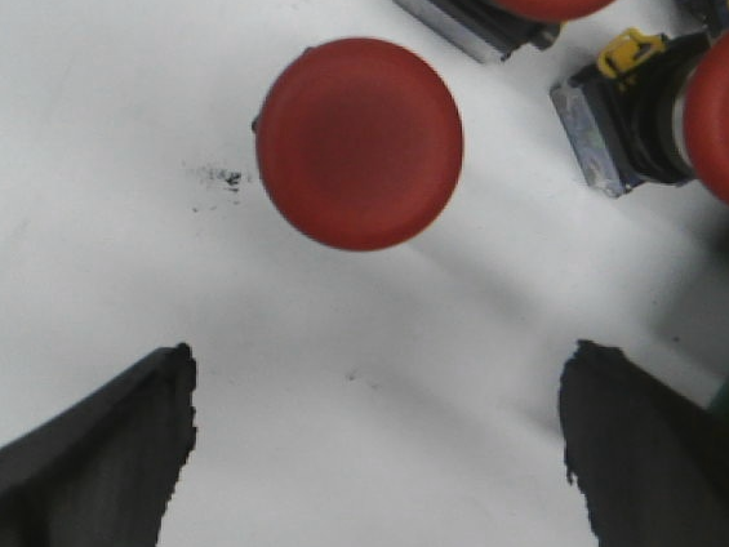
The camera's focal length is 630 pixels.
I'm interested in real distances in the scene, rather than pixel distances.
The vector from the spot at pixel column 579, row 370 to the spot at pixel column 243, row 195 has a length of 0.113 meters.
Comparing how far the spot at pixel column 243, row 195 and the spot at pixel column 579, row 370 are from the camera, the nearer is the spot at pixel column 579, row 370.
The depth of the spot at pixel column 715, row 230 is 0.201 meters.
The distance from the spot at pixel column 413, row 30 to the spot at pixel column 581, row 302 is 0.100 meters.
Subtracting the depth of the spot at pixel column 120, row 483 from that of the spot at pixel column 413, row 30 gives 0.090 meters.
